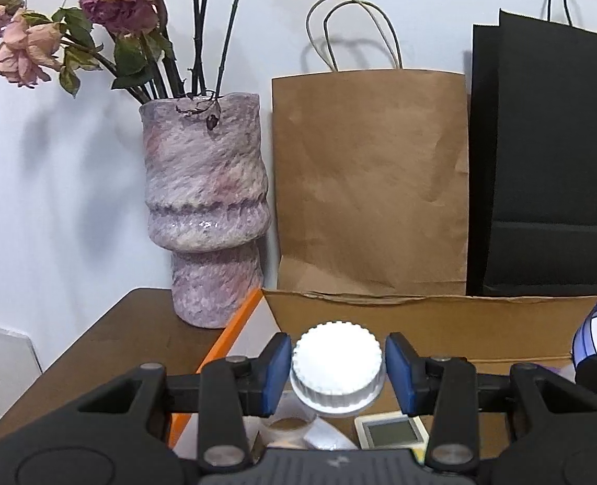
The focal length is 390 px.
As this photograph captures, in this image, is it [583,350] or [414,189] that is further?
[414,189]

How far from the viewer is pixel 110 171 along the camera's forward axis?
50.1cm

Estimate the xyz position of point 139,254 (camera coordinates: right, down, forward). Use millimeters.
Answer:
(-231, 17, 534)

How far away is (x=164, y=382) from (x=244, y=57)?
41.6 centimetres

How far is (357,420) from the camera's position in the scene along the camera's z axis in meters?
0.256

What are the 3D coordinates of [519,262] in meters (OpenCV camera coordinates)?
(0.209, 0.019, 0.329)

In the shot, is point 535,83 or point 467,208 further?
point 467,208

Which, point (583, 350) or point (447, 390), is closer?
point (447, 390)

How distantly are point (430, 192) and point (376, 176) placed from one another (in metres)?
0.056

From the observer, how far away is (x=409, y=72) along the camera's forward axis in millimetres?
346

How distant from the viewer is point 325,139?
0.388 metres

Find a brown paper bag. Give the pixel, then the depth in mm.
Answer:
(371, 180), 378 mm

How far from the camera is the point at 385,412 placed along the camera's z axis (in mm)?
279

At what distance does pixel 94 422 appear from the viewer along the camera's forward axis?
0.064 meters

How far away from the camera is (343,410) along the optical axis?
0.415 ft

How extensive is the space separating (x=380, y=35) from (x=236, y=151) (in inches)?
8.33

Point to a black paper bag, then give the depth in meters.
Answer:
[577, 169], 0.294 meters

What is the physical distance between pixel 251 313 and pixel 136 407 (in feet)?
0.771

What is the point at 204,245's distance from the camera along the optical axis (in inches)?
14.25
